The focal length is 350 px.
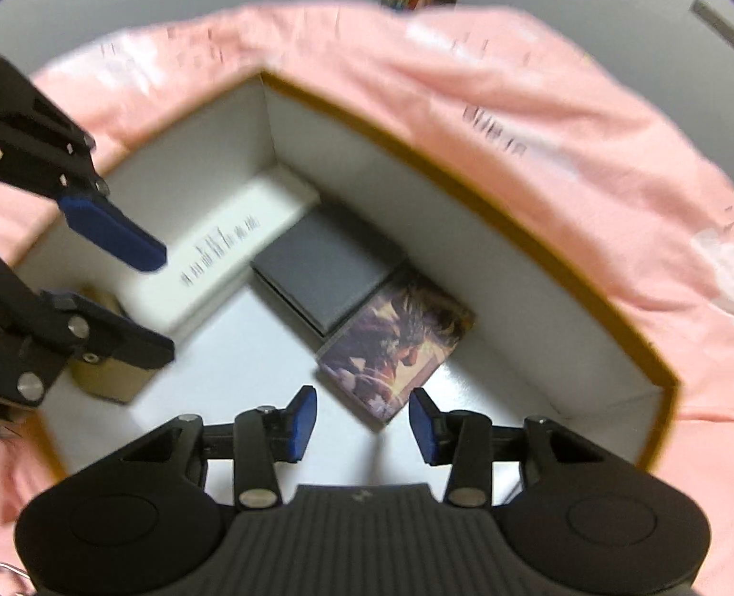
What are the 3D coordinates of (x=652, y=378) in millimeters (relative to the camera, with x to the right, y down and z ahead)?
(136, 36, 126)

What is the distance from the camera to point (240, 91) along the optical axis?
163 millimetres

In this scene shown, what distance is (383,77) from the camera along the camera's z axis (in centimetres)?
30.2

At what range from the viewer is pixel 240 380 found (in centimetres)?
21.1

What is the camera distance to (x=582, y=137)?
1.068ft

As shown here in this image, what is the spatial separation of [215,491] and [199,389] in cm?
6.6

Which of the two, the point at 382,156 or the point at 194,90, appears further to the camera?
the point at 194,90

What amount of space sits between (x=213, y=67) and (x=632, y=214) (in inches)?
19.56

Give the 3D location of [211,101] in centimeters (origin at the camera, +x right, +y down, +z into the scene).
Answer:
(-8.1, -10.4, 15.4)

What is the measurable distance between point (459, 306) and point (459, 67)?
0.316 m

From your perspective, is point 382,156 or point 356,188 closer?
point 382,156

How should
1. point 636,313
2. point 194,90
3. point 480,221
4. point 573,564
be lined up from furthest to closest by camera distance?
1. point 194,90
2. point 636,313
3. point 480,221
4. point 573,564

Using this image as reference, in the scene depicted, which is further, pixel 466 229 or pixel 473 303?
pixel 473 303

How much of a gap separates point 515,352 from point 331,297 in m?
0.119

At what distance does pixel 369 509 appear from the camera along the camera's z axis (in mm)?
52

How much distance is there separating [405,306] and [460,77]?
30.2 cm

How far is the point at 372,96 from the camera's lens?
298mm

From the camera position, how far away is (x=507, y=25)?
580 millimetres

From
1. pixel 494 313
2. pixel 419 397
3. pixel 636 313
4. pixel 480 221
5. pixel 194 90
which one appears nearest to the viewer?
pixel 419 397

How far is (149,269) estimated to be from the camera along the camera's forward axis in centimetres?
11.9

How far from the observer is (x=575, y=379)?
0.176 meters

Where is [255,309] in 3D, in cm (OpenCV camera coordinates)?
(-7.4, 0.8, 22.8)

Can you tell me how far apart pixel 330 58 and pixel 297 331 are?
280mm
